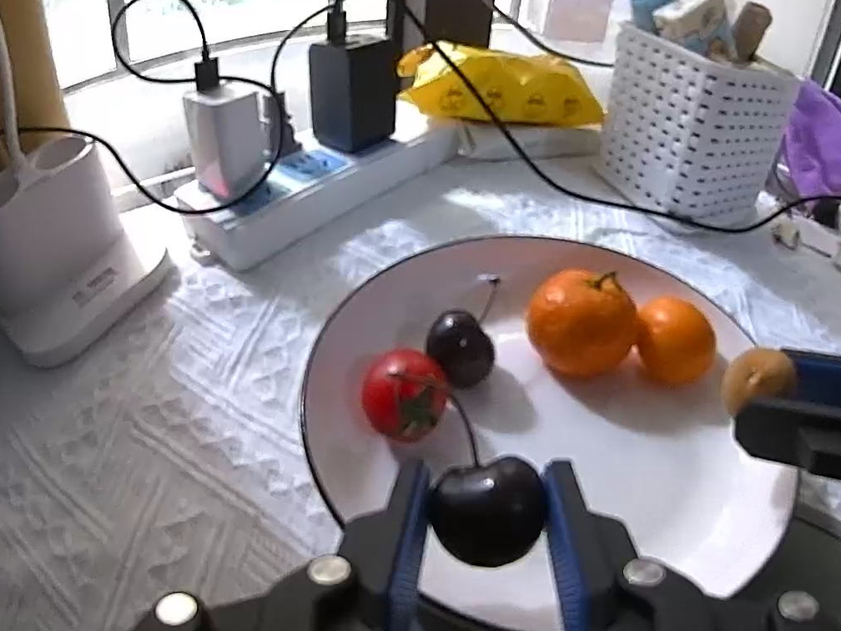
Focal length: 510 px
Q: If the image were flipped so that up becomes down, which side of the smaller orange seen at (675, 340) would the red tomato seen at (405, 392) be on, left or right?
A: left
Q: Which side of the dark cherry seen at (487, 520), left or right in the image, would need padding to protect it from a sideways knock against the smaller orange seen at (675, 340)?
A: right
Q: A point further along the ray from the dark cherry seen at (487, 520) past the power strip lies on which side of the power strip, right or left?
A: left
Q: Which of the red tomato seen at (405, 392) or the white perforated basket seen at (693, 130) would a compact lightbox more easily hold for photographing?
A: the red tomato
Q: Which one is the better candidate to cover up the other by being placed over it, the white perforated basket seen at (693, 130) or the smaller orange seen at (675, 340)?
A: the white perforated basket
